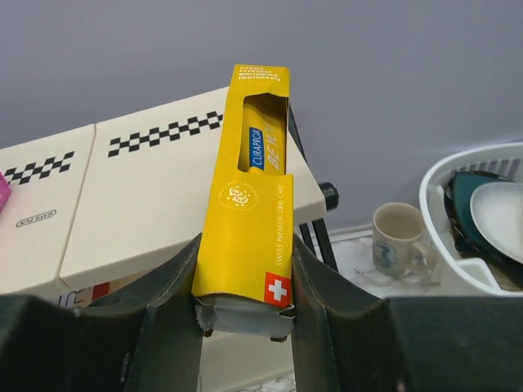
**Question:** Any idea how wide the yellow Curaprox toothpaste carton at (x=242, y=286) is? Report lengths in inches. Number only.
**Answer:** 1.3

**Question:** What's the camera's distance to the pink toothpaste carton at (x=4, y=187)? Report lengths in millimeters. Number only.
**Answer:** 349

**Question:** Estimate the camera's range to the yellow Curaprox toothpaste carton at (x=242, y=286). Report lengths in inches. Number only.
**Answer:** 4.3

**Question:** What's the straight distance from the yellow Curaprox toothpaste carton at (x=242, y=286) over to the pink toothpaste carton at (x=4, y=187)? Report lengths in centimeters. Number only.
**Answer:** 37.0

